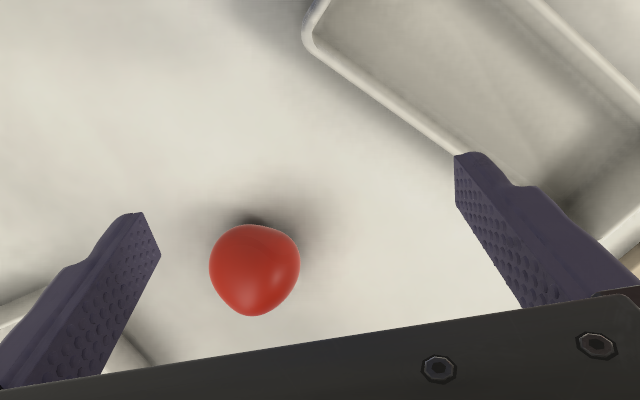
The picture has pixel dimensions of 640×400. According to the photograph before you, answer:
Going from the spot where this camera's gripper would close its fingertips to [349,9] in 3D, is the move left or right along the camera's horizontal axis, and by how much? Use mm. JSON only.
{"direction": "right", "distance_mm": 23}

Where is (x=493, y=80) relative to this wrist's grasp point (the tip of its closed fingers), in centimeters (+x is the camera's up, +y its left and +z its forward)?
(7.3, -11.0, 9.7)

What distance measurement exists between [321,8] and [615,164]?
217 mm

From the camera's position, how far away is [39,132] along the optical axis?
0.261 metres

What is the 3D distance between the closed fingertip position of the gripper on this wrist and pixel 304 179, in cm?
13.0

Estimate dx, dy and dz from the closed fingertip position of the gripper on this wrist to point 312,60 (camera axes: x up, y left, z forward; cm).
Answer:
(8.4, -0.3, 9.3)

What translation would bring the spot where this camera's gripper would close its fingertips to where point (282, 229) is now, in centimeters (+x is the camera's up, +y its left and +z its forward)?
(-1.8, 1.9, 14.7)

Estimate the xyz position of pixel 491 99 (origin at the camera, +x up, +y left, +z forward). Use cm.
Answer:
(6.1, -10.4, 25.4)

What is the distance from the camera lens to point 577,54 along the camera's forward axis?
0.213m

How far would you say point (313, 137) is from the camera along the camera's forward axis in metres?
0.268

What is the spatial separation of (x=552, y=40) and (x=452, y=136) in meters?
0.071

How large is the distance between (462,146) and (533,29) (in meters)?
0.072

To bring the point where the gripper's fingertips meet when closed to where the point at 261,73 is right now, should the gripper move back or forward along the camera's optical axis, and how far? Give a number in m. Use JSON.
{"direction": "forward", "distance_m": 0.096}

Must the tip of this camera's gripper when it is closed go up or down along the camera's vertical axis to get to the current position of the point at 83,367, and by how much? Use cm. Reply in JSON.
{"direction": "down", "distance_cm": 3.9}

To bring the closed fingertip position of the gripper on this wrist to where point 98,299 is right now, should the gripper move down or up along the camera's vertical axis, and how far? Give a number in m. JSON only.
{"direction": "down", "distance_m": 0.025}

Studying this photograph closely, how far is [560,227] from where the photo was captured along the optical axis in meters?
0.099

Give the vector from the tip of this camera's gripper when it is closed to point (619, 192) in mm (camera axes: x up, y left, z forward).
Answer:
(7, -192, 108)

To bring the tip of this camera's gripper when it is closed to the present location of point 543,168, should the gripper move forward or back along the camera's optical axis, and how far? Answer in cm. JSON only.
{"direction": "forward", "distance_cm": 12.5}

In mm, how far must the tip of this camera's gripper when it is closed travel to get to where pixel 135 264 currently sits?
59

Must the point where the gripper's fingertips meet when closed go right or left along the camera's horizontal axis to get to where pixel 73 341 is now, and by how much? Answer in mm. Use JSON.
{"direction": "left", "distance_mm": 54}
